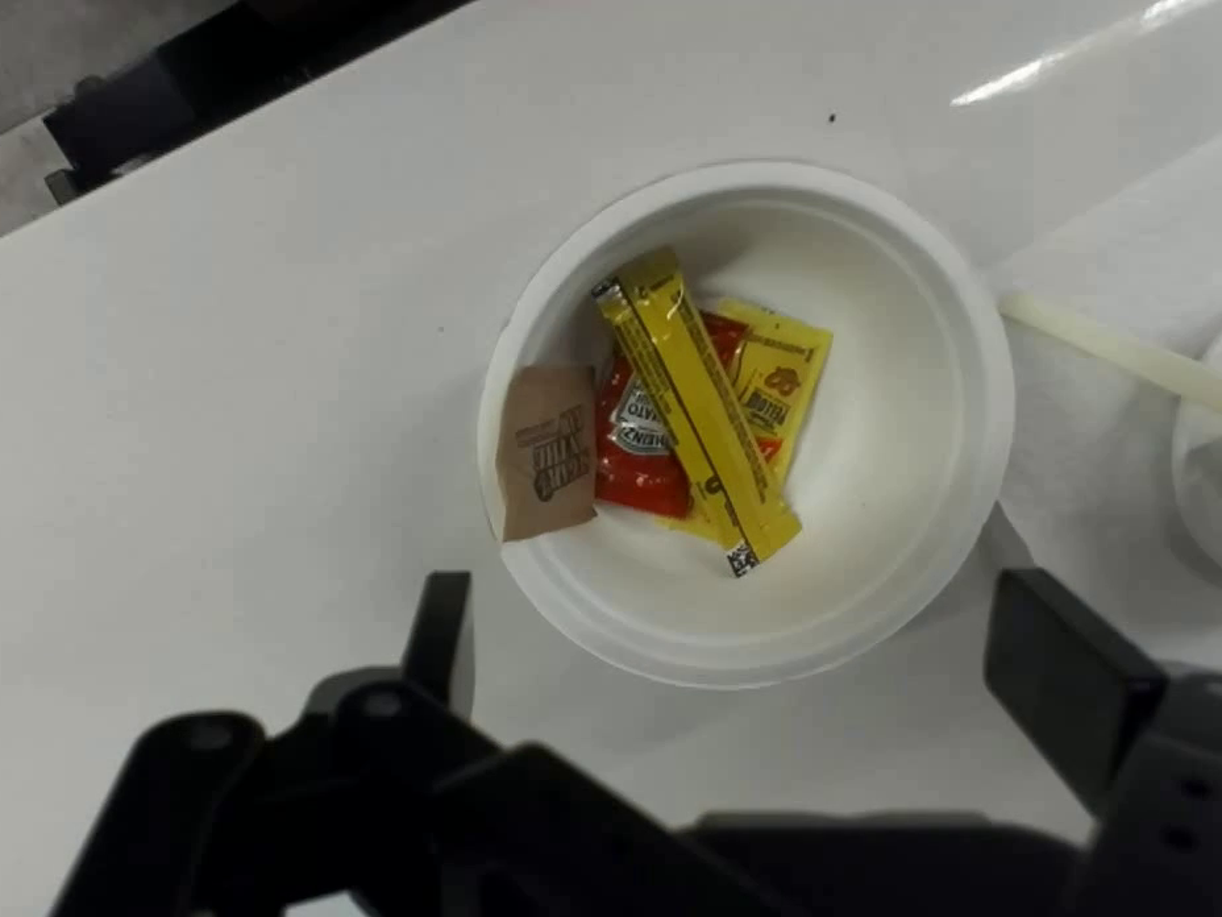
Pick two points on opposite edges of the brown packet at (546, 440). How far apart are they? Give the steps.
Real size ≈ 4.9 cm
Edge pixels: (546, 364), (546, 532)
Size in pixels = 532 - 364 = 168 px
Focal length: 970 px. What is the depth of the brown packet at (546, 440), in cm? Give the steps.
Distance = focal length * real size / size in pixels = 970 * 4.9 / 168 = 28.3 cm
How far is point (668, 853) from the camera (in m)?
0.083
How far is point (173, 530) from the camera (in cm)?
32.8
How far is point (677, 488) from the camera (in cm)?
31.4
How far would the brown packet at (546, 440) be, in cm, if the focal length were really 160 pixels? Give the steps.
Distance = focal length * real size / size in pixels = 160 * 4.9 / 168 = 4.7 cm
